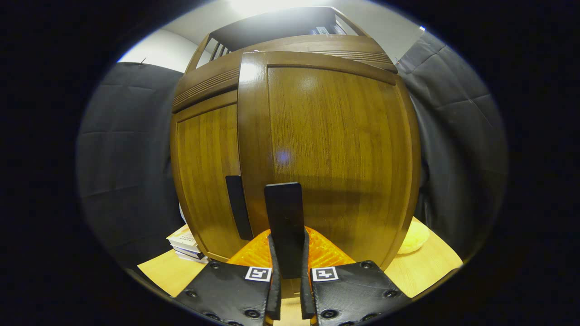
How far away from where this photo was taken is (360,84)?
173 millimetres

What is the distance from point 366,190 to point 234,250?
33.9 centimetres

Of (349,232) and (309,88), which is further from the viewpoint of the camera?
(349,232)

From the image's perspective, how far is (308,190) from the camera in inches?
7.55

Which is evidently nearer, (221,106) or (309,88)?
(309,88)

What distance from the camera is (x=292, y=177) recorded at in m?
0.19

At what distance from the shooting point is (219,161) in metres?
0.26

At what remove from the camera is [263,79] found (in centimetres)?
16.1

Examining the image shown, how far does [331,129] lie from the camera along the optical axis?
0.600 feet

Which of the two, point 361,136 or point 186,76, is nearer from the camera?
point 361,136

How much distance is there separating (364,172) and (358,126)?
0.08 metres

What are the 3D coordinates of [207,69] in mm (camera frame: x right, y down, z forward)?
(-216, -284, 251)

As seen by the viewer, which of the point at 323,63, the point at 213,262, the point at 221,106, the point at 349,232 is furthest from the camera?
the point at 221,106

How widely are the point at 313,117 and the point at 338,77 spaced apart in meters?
0.09

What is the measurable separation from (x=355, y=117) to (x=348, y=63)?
110 mm

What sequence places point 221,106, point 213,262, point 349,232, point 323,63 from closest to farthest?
1. point 213,262
2. point 323,63
3. point 349,232
4. point 221,106

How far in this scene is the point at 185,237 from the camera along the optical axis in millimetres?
389

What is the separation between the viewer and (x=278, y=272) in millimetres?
67

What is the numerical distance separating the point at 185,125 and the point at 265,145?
10.55 inches

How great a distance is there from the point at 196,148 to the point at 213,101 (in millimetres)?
123

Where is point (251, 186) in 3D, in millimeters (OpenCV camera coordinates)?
(-48, 28, 173)

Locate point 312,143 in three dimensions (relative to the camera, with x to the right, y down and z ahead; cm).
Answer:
(2.8, -3.3, 18.5)

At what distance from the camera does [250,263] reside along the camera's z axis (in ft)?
0.26
